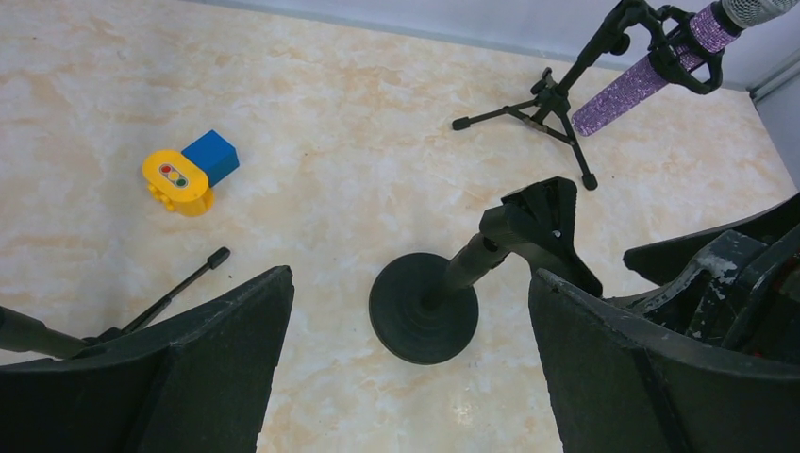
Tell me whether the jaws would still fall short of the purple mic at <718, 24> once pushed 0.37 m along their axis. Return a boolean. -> False
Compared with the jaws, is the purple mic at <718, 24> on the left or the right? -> right
